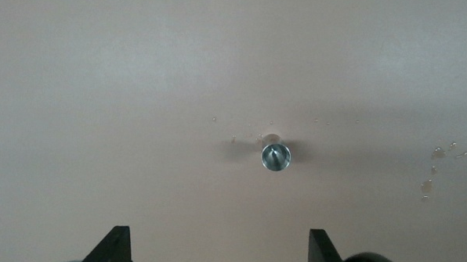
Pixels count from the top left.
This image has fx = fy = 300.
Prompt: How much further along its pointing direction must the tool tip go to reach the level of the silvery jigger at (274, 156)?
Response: 13.5in

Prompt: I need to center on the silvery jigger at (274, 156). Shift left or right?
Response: right

